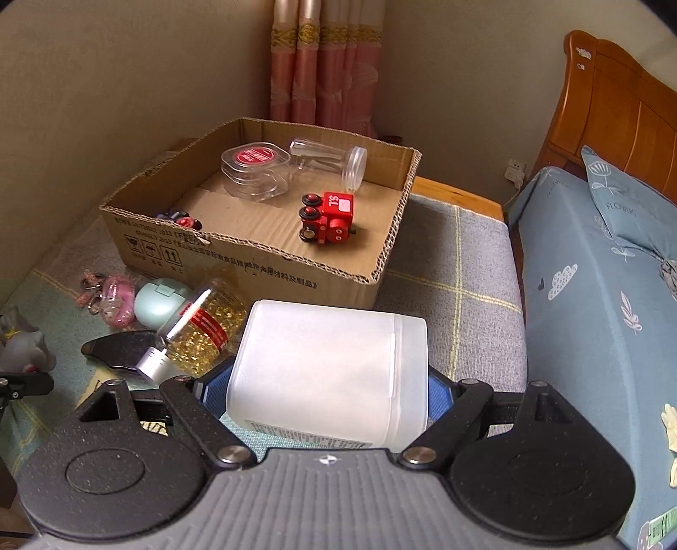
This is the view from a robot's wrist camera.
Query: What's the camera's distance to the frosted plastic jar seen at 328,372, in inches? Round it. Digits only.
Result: 4
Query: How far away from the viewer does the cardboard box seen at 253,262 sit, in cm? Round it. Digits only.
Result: 21
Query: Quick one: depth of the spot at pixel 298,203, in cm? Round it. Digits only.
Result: 35
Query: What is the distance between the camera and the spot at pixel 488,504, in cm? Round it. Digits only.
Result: 4
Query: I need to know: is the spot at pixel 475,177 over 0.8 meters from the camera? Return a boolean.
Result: True
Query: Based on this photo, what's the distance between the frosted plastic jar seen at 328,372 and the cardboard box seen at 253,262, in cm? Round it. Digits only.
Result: 12
